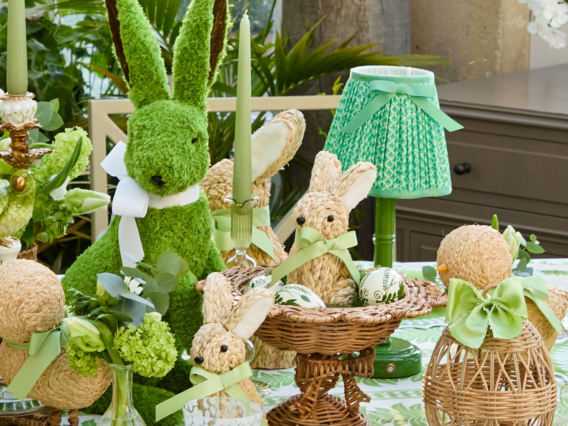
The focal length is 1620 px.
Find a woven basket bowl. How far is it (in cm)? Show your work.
Location: (337, 318)
Edges: (235, 292), (438, 304)
Size in pixels = √((438 - 235)² + (304 - 292)²) = 203 px
Actual size ≈ 25.2 cm
Depth = focal length · actual size / size in pixels = 1620 · 25.2 / 203 = 201.1 cm
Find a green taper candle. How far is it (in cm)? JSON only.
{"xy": [15, 0], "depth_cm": 193.2}
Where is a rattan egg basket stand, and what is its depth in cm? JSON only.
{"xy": [331, 358], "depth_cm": 206.3}
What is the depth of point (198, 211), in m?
2.18
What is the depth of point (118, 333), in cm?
190.5
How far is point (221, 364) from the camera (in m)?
1.93
